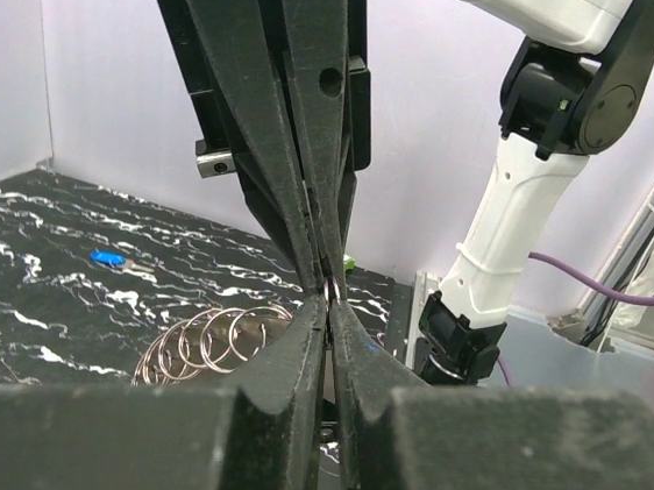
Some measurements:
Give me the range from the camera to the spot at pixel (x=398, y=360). 9.1 centimeters
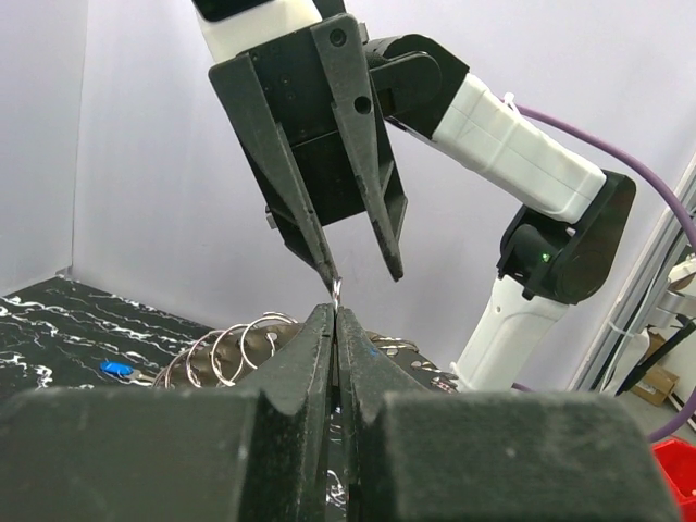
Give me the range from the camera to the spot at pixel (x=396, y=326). 80.8 centimeters
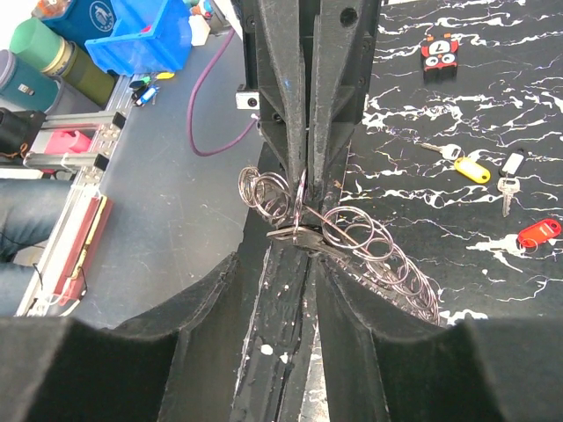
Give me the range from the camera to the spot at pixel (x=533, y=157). 44.5 centimeters
